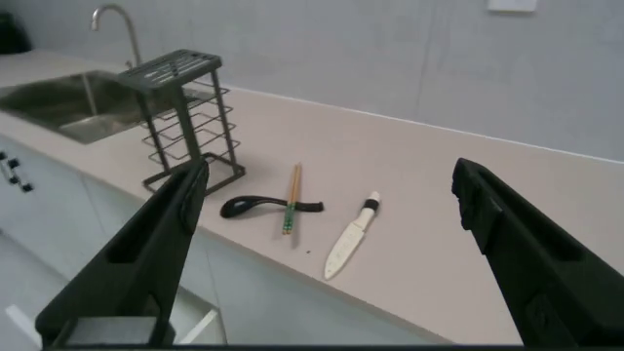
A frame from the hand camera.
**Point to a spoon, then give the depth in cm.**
x=237, y=206, 49.8 centimetres

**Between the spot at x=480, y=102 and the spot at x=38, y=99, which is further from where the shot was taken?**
I'd go with the spot at x=38, y=99.

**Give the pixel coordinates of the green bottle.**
I can't tell, because I don't see any green bottle.

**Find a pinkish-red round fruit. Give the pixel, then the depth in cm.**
I can't tell, because I don't see any pinkish-red round fruit.

